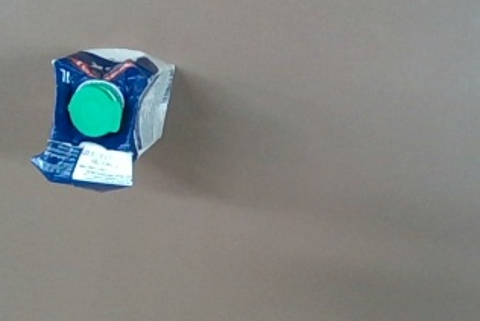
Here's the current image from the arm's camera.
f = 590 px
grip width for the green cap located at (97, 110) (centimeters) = 4
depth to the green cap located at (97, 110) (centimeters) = 36
